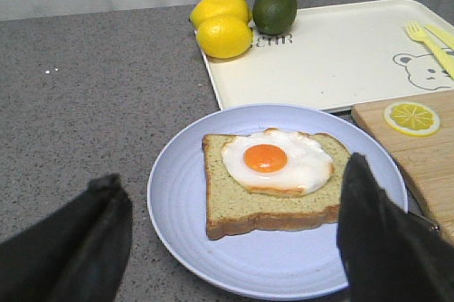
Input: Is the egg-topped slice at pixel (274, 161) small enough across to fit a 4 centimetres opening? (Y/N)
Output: N
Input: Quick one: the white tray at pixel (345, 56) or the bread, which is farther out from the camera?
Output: the white tray
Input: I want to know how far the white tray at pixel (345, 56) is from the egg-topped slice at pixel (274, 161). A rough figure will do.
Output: 28 centimetres
